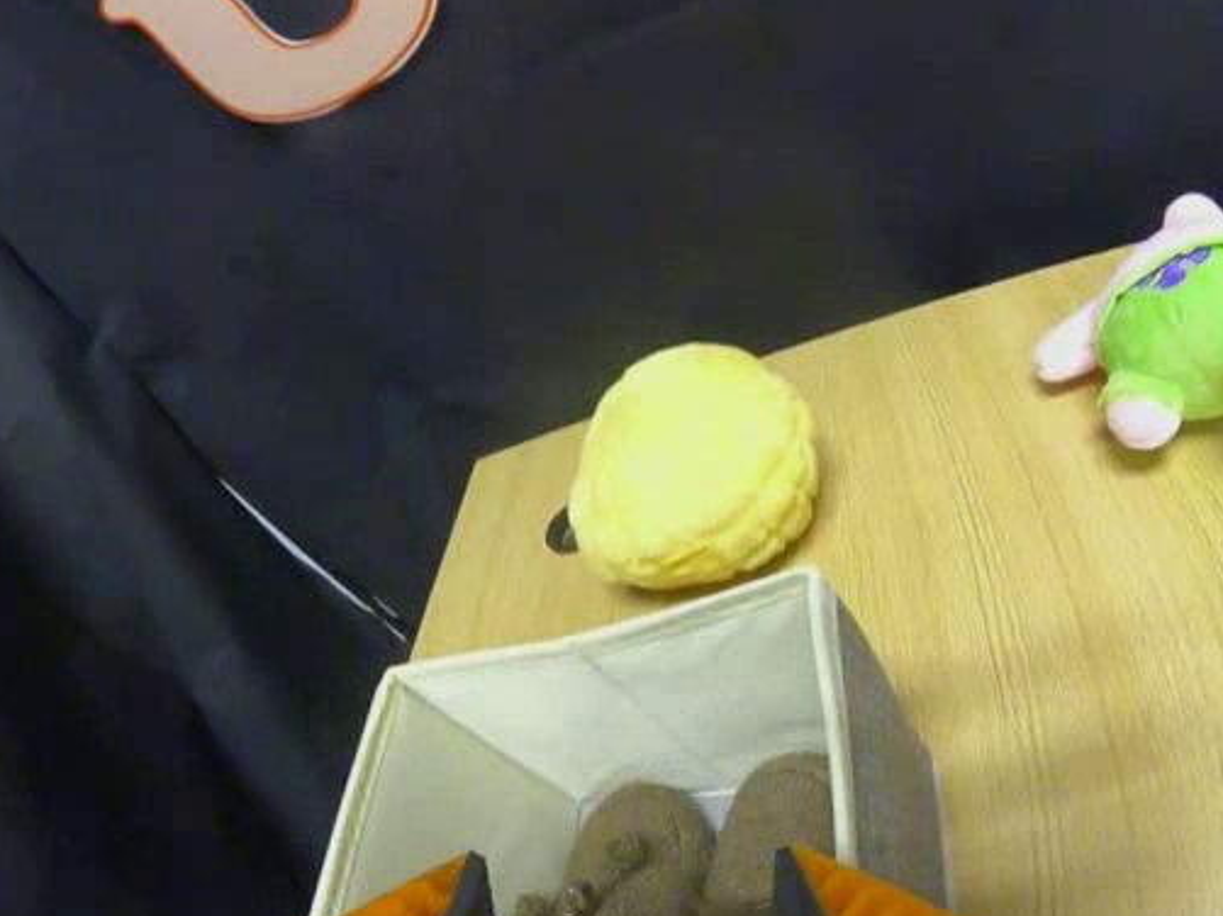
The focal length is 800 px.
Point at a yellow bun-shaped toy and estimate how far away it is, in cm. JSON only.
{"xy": [693, 490], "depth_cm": 43.2}
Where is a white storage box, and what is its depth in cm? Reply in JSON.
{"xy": [715, 685], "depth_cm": 28.9}
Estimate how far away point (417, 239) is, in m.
0.672
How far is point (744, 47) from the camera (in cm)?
49.1
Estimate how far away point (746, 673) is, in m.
0.281
